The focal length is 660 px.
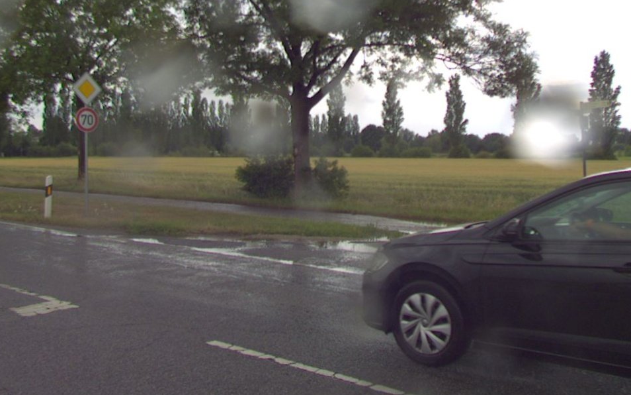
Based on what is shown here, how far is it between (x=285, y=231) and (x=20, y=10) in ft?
69.5

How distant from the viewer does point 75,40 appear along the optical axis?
29113 millimetres

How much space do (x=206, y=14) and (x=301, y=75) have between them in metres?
3.61

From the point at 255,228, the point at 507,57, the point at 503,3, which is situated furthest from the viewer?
the point at 507,57

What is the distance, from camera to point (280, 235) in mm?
13014

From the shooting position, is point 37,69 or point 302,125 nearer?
point 302,125

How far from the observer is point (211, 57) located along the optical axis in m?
24.8

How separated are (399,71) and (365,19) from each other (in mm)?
9940

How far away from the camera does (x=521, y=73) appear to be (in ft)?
60.3

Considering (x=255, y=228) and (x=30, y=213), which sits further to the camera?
(x=30, y=213)

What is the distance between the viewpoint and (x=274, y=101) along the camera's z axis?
21281 mm

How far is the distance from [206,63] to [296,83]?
574 centimetres

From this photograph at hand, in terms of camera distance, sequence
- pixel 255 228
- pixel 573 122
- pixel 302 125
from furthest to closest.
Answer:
pixel 302 125 → pixel 573 122 → pixel 255 228

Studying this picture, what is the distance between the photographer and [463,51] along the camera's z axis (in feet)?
65.4

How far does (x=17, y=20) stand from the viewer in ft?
107

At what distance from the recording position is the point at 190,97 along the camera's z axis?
3071 centimetres

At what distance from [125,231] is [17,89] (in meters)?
20.7

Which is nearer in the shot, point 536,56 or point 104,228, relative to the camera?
point 104,228

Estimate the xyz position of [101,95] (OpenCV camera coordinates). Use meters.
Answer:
(-5.33, -2.49, 16.32)

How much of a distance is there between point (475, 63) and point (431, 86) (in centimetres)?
436

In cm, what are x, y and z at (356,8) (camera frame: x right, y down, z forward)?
(104, -460, 1619)

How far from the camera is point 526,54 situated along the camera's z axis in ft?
61.1

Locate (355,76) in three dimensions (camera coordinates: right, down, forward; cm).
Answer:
(166, -481, 2672)
